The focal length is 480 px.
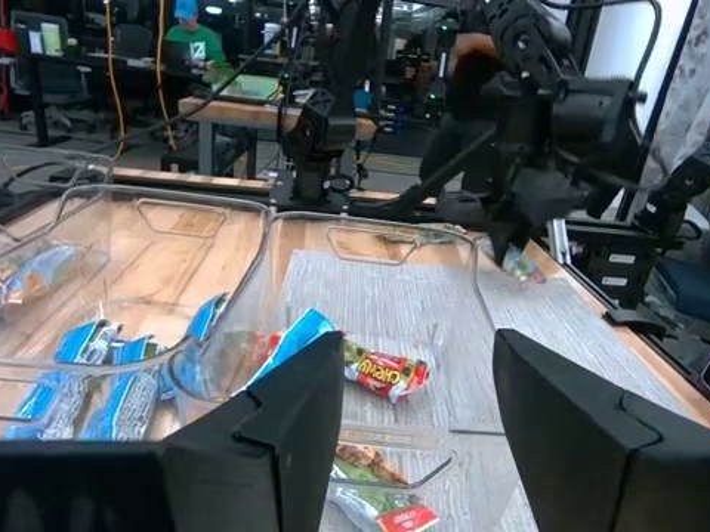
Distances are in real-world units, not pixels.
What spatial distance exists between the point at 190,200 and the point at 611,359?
0.628m

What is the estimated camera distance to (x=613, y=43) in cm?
314.2

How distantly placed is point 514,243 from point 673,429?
0.541m

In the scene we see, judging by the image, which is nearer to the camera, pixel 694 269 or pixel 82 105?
pixel 694 269

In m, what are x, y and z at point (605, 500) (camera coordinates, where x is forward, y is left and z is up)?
(0.061, -0.033, -0.031)

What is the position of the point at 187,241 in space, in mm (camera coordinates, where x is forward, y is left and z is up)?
(627, 215, 31)

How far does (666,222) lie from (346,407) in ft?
2.346

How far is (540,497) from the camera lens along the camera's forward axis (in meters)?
0.080

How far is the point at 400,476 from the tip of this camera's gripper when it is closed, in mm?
210

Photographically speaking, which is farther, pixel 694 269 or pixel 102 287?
pixel 694 269

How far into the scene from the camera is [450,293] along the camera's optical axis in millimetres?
542

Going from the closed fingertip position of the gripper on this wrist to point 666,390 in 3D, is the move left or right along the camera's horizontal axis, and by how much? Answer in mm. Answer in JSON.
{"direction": "right", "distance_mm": 257}

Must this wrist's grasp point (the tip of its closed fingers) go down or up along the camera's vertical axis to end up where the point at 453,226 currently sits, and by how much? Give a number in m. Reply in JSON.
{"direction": "up", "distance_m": 0.083}

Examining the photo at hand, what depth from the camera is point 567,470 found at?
0.071 metres

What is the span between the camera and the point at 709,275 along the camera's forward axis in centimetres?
179.2

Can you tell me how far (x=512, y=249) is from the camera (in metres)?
0.581

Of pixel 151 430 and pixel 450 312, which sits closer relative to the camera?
pixel 151 430

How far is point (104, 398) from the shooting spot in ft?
1.016

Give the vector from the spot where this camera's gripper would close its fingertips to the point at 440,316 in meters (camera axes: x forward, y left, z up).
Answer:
(0.379, -0.072, -0.032)

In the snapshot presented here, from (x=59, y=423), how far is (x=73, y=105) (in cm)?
395.3

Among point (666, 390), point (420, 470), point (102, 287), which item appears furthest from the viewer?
point (102, 287)

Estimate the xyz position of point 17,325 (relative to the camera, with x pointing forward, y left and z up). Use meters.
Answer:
(0.402, 0.276, -0.049)

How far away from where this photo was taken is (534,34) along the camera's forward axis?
47.0cm

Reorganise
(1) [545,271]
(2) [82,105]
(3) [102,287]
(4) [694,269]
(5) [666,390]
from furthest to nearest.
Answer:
1. (2) [82,105]
2. (4) [694,269]
3. (1) [545,271]
4. (3) [102,287]
5. (5) [666,390]

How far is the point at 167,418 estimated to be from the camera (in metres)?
0.312

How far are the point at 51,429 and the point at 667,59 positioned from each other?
10.893 feet

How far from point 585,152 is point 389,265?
255 millimetres
